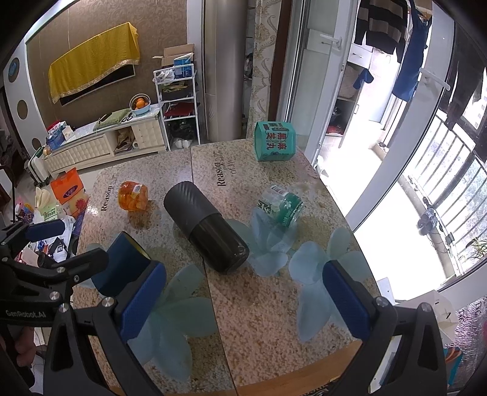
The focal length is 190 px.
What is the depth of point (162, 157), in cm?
49.6
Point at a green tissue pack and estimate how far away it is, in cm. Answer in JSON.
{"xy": [274, 139], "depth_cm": 42.6}
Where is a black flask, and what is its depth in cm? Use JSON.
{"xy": [222, 248], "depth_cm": 27.8}
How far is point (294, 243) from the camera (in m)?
0.36
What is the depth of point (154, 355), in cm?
21.2
